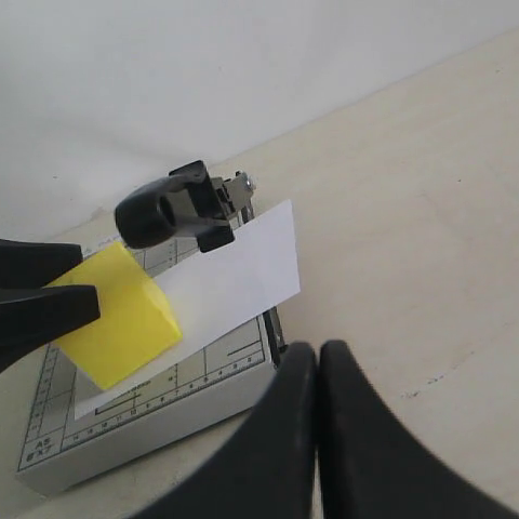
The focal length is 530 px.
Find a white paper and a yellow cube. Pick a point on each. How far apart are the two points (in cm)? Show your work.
White paper: pixel (240, 271), depth ≈ 40.1 cm
Yellow cube: pixel (121, 314), depth ≈ 33.3 cm
Offset across the image ≈ 6.7 cm
Depth offset = 40.1 - 33.3 = 6.8 cm
Distance = sqrt(offset across the image^2 + depth offset^2) = sqrt(6.7^2 + 6.8^2) = 9.5 cm
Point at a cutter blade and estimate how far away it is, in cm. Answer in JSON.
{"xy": [175, 211], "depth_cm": 20.7}
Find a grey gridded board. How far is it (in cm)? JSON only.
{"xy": [160, 406], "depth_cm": 32.9}
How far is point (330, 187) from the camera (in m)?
0.507
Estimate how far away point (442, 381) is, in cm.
31.4
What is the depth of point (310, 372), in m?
0.099
